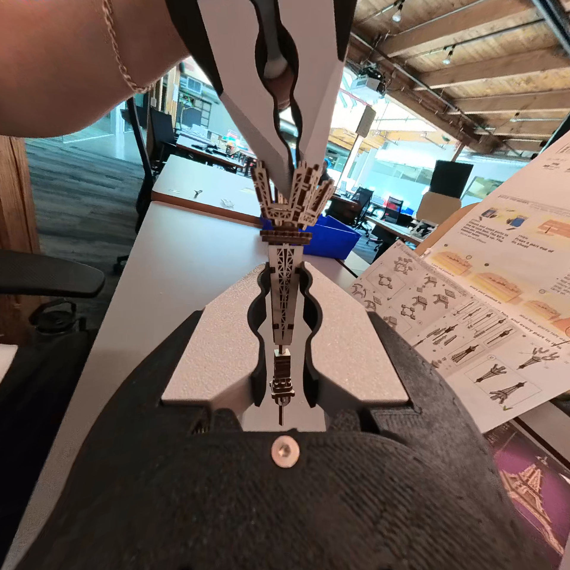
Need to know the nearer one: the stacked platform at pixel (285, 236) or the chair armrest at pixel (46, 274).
the stacked platform

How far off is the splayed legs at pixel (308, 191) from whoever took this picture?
~11.9 cm

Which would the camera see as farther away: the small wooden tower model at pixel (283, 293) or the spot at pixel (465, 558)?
the small wooden tower model at pixel (283, 293)

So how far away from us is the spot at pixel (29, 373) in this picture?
~25.3 cm

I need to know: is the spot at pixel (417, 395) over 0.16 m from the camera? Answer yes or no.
no

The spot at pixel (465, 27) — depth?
~320.9 cm

